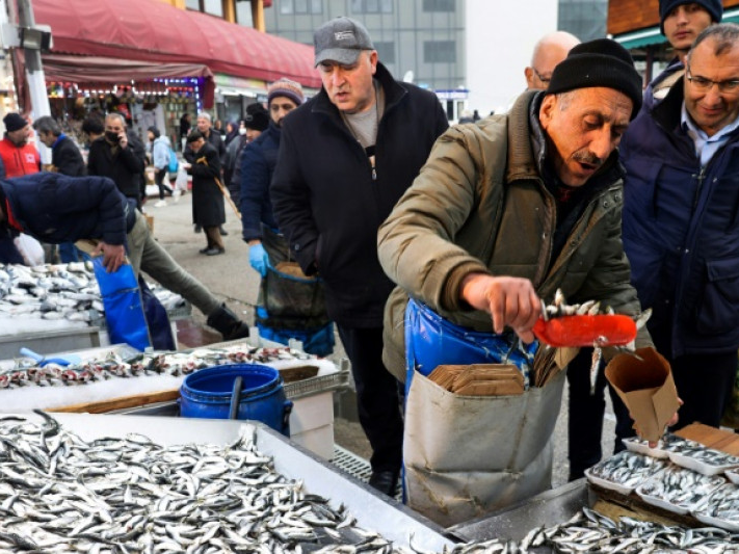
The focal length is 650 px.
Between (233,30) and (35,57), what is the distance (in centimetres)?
1505

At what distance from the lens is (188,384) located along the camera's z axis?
11.9ft

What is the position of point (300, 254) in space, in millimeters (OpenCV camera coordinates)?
(-398, -133, 3795)

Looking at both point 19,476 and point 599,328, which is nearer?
point 599,328

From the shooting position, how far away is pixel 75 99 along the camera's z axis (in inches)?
719

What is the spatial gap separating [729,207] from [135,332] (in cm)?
421

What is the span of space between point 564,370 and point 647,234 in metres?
1.30

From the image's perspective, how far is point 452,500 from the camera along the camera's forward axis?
228 cm

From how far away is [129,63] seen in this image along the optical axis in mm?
14891

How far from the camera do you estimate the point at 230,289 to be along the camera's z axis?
895cm

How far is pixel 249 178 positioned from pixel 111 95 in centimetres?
1558

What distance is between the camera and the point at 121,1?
16886 mm

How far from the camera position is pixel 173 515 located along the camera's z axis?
7.48 ft

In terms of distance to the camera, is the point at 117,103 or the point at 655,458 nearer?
the point at 655,458

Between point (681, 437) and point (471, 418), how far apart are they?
96cm

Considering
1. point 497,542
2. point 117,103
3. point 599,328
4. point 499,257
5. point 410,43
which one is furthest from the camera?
point 410,43

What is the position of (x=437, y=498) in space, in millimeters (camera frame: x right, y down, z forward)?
(237, 776, 2298)

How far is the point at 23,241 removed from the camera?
7450 mm

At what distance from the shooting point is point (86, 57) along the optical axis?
46.5 feet

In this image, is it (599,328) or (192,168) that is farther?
(192,168)

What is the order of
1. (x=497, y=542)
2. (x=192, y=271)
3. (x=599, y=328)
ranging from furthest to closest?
(x=192, y=271) → (x=497, y=542) → (x=599, y=328)

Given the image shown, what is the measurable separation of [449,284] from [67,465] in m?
1.84

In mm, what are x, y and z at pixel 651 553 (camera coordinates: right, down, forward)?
(825, 810, 1923)
